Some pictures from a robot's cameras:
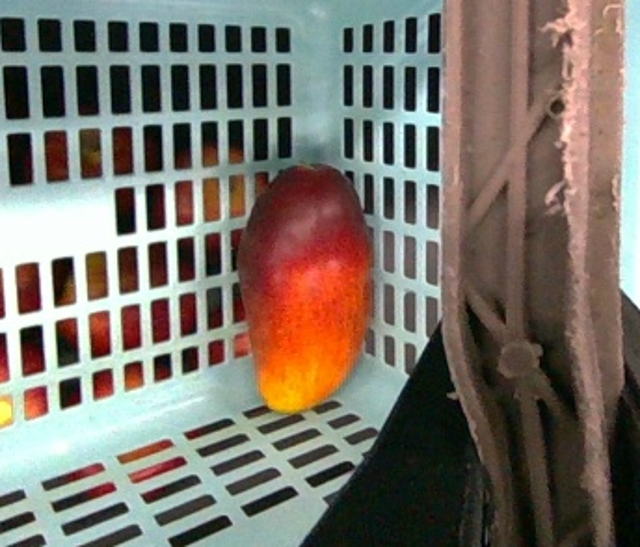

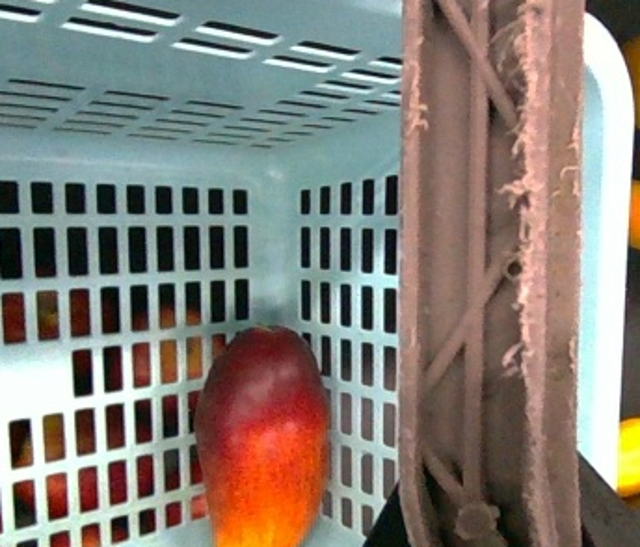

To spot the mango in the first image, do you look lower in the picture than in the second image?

No

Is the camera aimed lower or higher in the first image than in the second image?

Lower

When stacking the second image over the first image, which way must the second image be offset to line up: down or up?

Up

